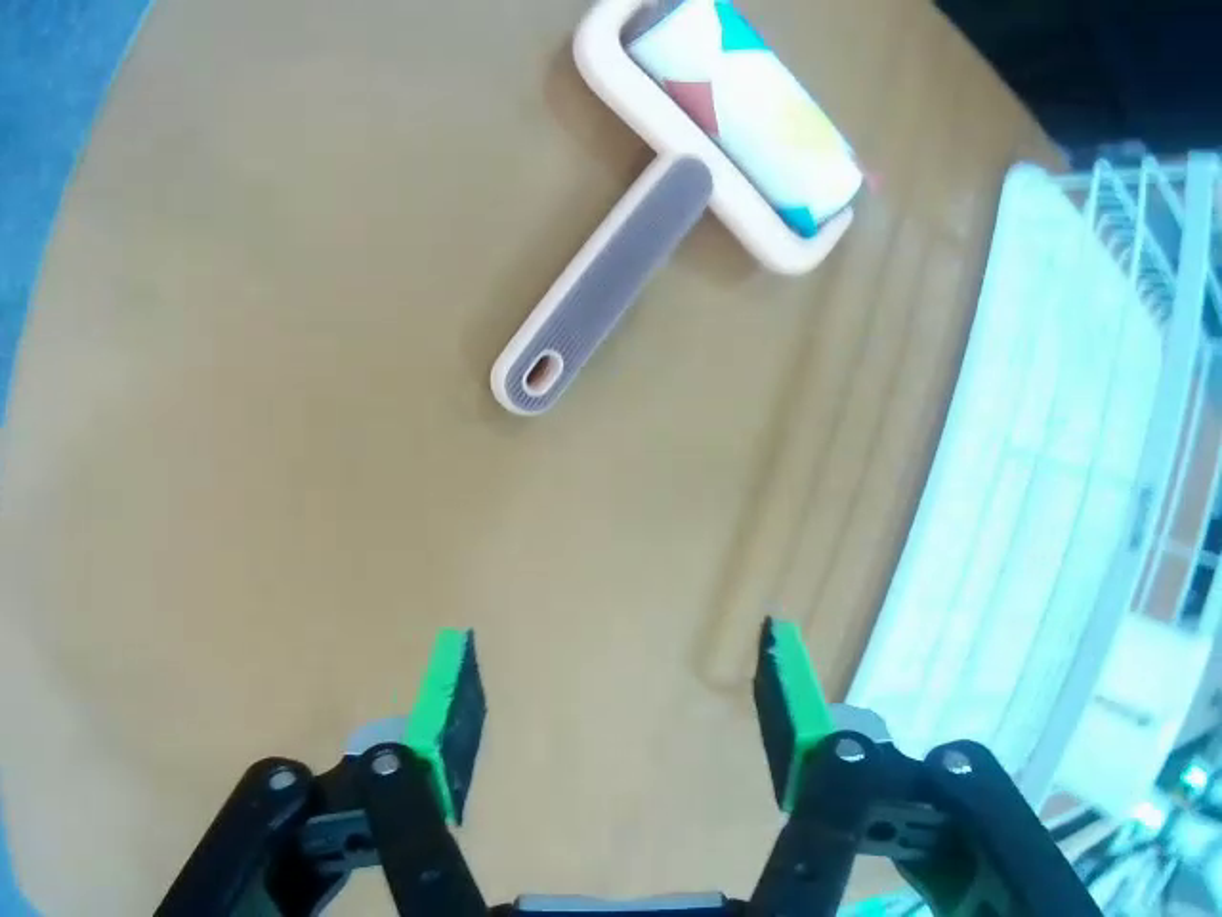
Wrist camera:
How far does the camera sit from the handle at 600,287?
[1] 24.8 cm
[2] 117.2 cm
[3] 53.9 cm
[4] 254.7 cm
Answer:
1
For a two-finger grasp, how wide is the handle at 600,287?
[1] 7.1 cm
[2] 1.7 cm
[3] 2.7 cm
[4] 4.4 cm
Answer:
3
